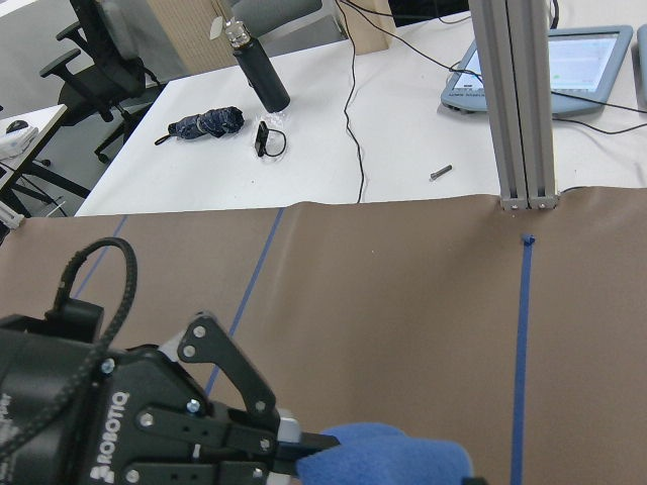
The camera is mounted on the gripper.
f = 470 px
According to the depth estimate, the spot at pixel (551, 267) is 55.7cm from the camera.
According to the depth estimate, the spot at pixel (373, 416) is 53.6cm from the camera.
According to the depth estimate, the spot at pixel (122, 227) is 98.8cm from the camera.
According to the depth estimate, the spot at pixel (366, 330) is 60.7cm from the camera.
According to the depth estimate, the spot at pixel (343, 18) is 118.8cm from the camera.
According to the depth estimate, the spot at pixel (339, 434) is 24.6cm from the camera.
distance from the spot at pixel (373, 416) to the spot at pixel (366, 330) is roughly 11.0cm
